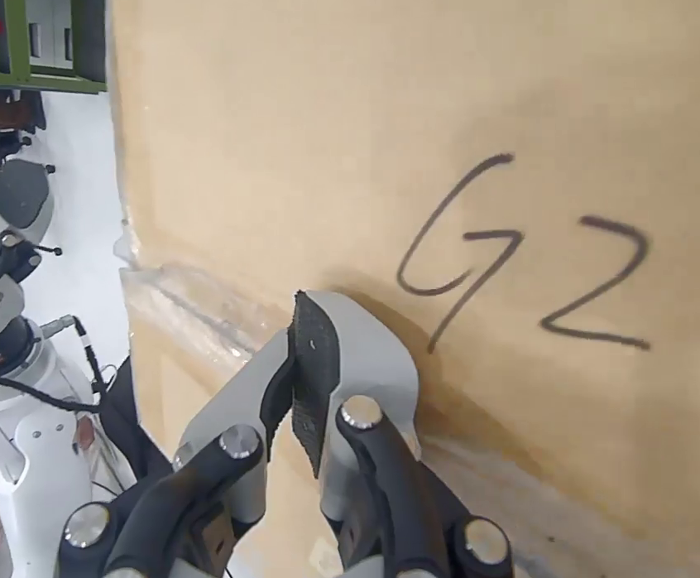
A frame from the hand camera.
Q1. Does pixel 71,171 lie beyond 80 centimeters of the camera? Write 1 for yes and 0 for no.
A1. 1

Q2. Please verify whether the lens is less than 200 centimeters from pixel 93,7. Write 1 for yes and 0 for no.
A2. 1

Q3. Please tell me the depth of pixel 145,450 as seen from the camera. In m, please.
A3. It's 0.761 meters away.

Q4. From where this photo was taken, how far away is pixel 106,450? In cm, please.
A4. About 75.7 centimeters.

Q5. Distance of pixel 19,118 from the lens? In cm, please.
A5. I'd say 206.5 centimeters.

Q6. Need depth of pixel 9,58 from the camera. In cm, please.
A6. Depth: 103.5 centimeters.

